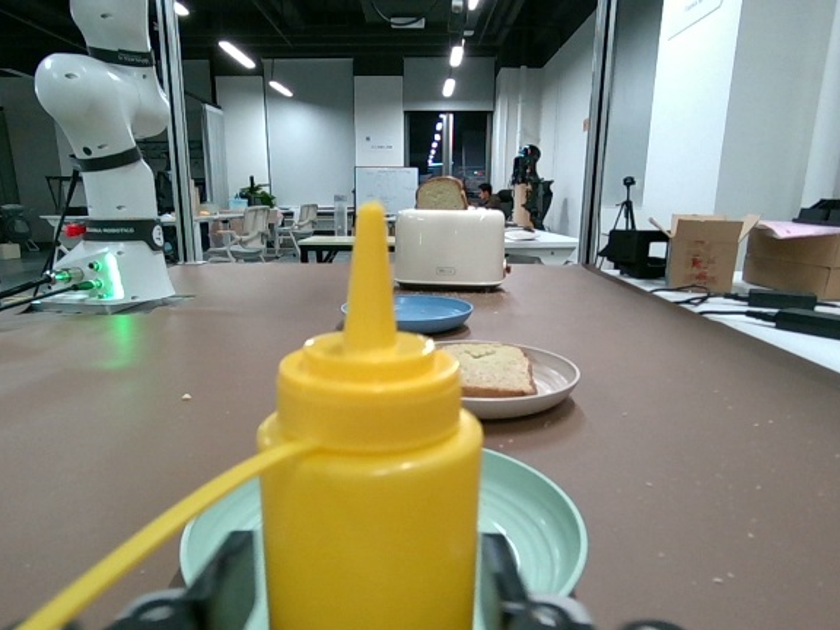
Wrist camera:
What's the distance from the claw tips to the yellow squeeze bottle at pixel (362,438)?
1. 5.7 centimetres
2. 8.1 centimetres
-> 2
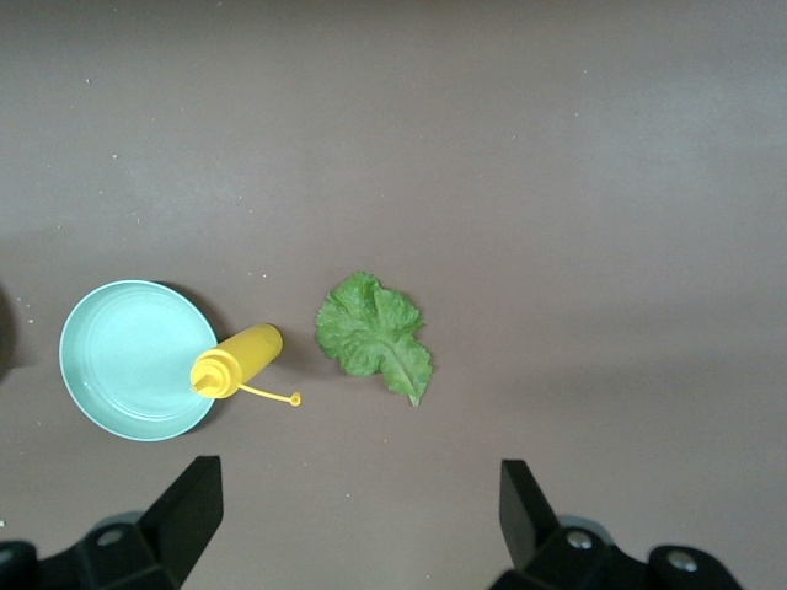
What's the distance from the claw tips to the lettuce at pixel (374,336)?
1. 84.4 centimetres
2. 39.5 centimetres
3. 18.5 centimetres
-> 2
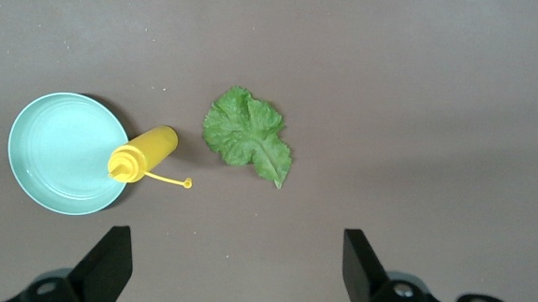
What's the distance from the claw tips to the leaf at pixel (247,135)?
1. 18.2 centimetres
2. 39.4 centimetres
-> 2
